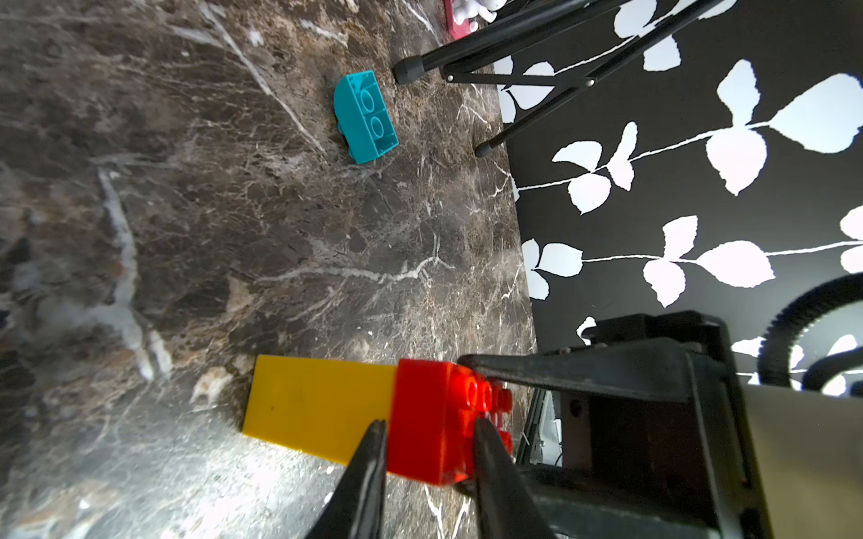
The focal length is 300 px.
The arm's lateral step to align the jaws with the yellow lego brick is 0.041 meters to the left.
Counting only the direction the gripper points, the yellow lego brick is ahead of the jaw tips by 0.018 meters.
